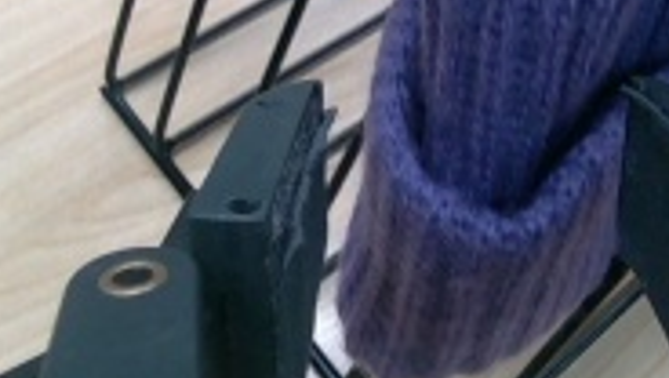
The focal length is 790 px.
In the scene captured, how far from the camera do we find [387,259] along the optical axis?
129mm

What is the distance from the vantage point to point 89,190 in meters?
0.246

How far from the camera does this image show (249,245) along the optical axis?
0.074 metres

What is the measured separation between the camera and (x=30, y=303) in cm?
23.0

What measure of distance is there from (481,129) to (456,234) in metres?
0.017

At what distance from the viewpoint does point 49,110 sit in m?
0.260

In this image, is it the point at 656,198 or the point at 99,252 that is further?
the point at 99,252

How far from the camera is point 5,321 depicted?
227 mm

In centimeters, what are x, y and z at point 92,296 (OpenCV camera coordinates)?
(-2.0, 0.9, 6.9)

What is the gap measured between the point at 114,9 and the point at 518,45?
0.211 metres

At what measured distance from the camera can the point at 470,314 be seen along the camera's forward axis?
0.130 m

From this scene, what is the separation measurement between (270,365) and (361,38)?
0.684 feet

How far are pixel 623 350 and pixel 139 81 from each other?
0.172 metres

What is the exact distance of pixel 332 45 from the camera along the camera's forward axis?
27.1 centimetres

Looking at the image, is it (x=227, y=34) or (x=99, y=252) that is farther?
(x=227, y=34)

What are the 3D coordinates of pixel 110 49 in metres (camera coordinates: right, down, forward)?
(-0.070, -0.045, 0.252)

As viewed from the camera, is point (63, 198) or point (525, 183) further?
point (63, 198)

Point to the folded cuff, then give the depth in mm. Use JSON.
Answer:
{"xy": [478, 263], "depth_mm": 120}
